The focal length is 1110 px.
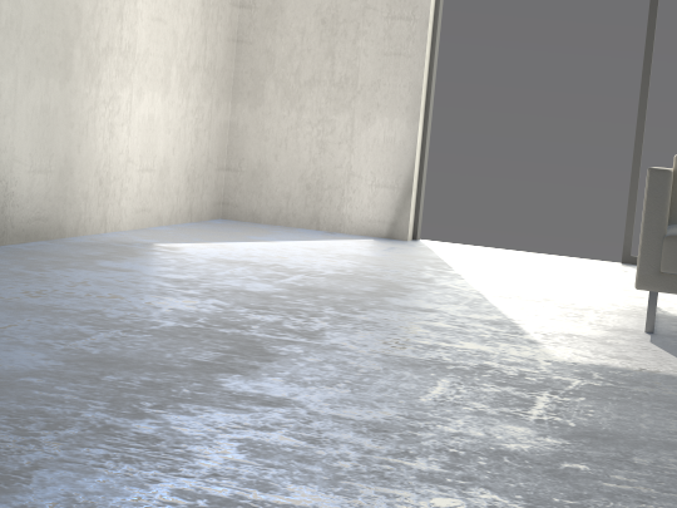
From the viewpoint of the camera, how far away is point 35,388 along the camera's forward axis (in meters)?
2.46

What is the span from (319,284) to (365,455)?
2.32 m

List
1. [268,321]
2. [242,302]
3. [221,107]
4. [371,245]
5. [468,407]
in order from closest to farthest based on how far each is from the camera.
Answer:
[468,407], [268,321], [242,302], [371,245], [221,107]

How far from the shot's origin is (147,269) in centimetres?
445

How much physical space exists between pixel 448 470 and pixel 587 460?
1.08 feet

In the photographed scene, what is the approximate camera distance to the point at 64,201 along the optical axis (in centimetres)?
518

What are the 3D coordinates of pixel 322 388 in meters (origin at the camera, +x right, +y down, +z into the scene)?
(-0.04, 0.32, 2.68)

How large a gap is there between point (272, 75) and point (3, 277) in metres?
3.17

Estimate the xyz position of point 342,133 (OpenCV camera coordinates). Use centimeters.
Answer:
(3, -72, 667)

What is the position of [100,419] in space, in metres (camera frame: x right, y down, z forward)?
(-0.47, 0.33, 2.26)

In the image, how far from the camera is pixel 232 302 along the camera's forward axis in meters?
3.81

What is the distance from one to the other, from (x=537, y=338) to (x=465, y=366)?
64 cm

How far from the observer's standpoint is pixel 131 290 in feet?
12.8

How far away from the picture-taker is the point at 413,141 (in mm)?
6549

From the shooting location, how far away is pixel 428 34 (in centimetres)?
648

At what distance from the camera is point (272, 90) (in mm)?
6783

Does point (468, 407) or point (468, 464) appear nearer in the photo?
point (468, 464)

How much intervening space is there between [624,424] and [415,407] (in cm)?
49

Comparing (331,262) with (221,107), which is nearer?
(331,262)

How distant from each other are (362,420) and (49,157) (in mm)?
3027

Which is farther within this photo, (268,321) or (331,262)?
(331,262)

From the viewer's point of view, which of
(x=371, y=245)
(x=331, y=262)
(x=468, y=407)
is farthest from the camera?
(x=371, y=245)

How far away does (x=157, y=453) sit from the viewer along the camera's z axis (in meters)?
2.07
